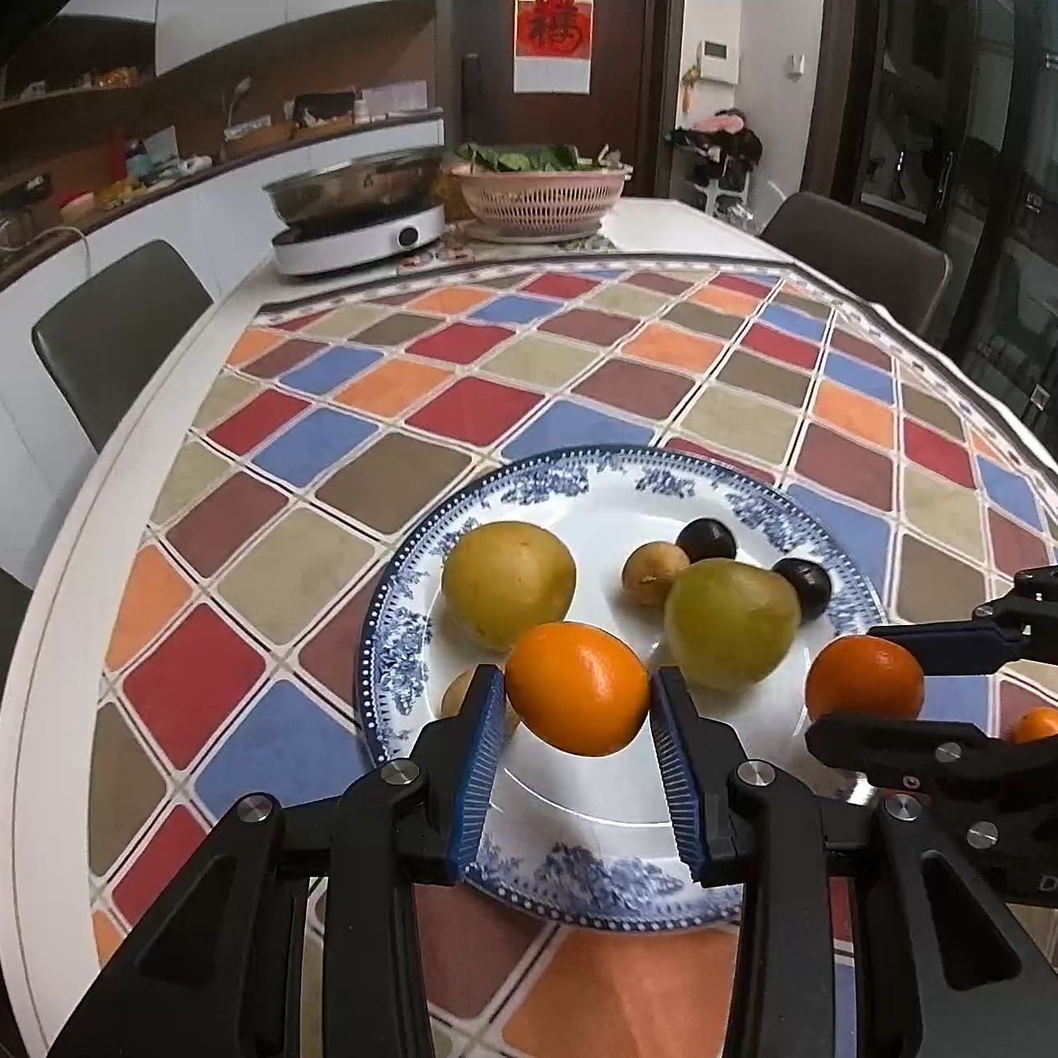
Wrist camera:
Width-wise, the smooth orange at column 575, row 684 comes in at 3 cm.
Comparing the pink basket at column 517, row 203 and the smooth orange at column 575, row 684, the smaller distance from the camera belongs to the smooth orange.
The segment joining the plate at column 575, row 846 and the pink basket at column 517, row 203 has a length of 64 cm.
